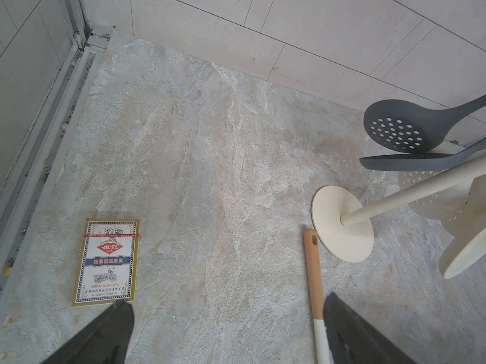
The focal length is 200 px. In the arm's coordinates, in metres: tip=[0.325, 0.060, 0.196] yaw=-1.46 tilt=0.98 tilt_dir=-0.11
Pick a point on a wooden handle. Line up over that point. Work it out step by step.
Wooden handle: at (310, 235)
Going straight down, the gripper lands at: (182, 303)
Offset right in the image ≈ 0.192 m
Offset up in the image ≈ 0.091 m
Image right, in the arm's axes = (cos(yaw), sin(yaw)) = (cos(-1.46), sin(-1.46)) = (0.111, -0.994)
Image up, in the arm's axes = (-sin(yaw), cos(yaw)) = (0.994, 0.111)
Move = offset right · image right + offset up · image up = 0.192 · (0.111, -0.994) + 0.091 · (0.994, 0.111) = (0.112, -0.181) m
New position = tip + move = (0.325, 0.060) + (0.112, -0.181) = (0.437, -0.121) m
Distance to move = √(0.112² + (-0.181)²) = 0.213 m
Lined up already (within 0.02 m)? 0.213 ≥ 0.02, so no
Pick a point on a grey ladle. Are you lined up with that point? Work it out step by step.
Grey ladle: at (407, 128)
Going straight down, the gripper lands at: (182, 303)
Offset right in the image ≈ 0.259 m
Offset up in the image ≈ 0.197 m
Image right, in the arm's axes = (cos(yaw), sin(yaw)) = (cos(-1.46), sin(-1.46)) = (0.111, -0.994)
Image up, in the arm's axes = (-sin(yaw), cos(yaw)) = (0.994, 0.111)
Move = offset right · image right + offset up · image up = 0.259 · (0.111, -0.994) + 0.197 · (0.994, 0.111) = (0.225, -0.236) m
New position = tip + move = (0.325, 0.060) + (0.225, -0.236) = (0.550, -0.176) m
Distance to move = √(0.225² + (-0.236)²) = 0.326 m
Lined up (within 0.02 m)? 0.326 ≥ 0.02, so no
